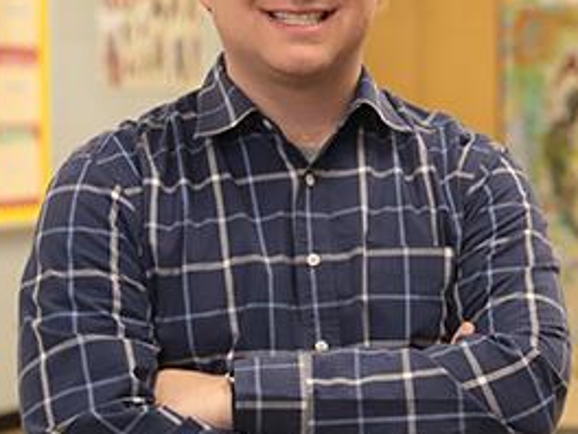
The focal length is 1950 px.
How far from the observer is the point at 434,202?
6.35 feet

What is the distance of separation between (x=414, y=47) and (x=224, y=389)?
8.80 m

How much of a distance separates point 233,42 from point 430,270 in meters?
0.29

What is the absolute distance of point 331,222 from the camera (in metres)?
1.88

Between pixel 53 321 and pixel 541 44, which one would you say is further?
pixel 541 44

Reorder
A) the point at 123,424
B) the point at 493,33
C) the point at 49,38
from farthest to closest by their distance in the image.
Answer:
the point at 493,33, the point at 49,38, the point at 123,424

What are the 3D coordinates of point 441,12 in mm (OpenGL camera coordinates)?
(813, 1097, -10393)

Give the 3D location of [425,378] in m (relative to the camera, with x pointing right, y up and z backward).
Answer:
(0.13, -0.15, -1.84)

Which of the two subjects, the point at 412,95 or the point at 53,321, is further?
the point at 412,95

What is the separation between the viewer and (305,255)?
1.86 metres

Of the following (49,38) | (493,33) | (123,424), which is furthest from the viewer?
(493,33)

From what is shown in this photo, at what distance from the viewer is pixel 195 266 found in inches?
72.9

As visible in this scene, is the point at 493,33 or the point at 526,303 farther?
the point at 493,33

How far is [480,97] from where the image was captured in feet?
33.7

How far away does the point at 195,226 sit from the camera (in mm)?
1867

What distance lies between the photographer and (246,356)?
6.03 feet

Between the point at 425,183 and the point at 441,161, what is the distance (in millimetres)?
36

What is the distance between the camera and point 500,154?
6.58 feet

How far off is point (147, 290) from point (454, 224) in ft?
1.02

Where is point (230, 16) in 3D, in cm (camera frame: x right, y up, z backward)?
(-6, 19, -188)

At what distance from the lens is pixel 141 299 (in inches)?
73.0

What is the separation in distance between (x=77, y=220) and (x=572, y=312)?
332 inches

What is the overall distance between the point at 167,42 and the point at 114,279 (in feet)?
24.3
